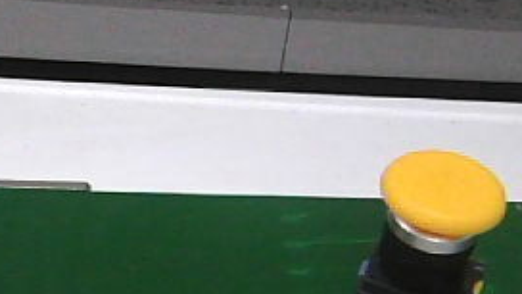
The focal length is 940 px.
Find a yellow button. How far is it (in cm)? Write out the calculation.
Location: (442, 193)
Edge pixels: (382, 194), (505, 194)
Span in pixels = 505 - 382 = 123 px
Actual span: about 3.8 cm
Depth = focal length * actual span / span in pixels = 940 * 3.8 / 123 = 29.0 cm
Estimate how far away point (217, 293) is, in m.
0.358
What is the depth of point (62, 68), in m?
0.579
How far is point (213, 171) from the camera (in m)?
0.521
